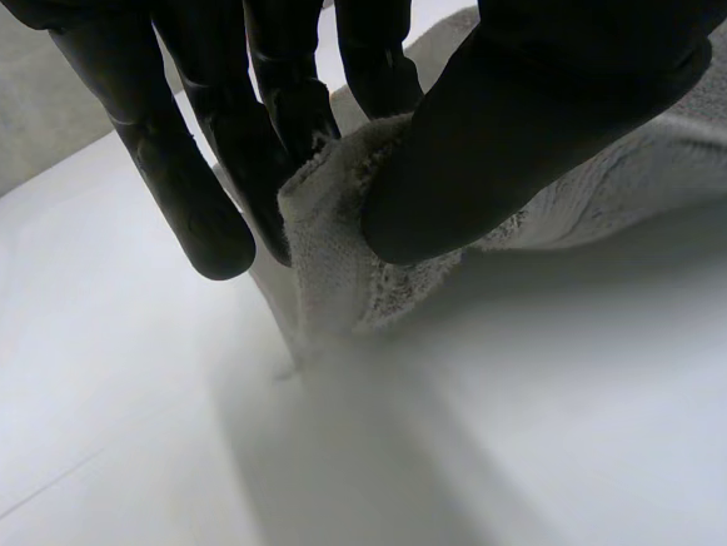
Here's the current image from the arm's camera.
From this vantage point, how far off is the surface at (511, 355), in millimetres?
About 242 mm from the camera.
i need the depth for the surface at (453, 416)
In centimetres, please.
The camera is 23.3 cm from the surface at (453, 416).
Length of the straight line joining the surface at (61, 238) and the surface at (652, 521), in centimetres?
Just about 52.6 cm.
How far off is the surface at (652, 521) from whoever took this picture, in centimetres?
Its depth is about 18.3 cm.
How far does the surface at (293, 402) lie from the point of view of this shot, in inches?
Depth: 10.4 in.
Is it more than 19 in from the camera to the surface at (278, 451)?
no
